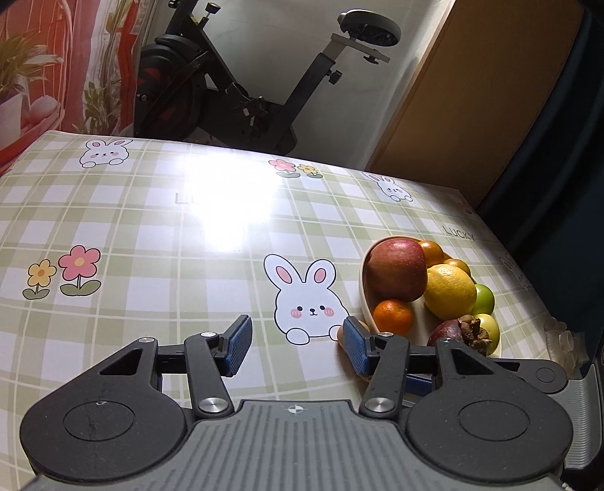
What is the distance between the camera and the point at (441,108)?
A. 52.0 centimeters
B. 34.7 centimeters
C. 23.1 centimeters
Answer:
A
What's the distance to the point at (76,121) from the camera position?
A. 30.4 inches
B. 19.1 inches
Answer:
B
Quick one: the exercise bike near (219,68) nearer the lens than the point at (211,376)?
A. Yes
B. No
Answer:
B
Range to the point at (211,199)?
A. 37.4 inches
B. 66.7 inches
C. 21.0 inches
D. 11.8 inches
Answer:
D
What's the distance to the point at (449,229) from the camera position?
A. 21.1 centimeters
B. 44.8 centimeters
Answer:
B
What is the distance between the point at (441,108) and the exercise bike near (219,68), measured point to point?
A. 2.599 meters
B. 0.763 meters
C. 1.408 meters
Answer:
B
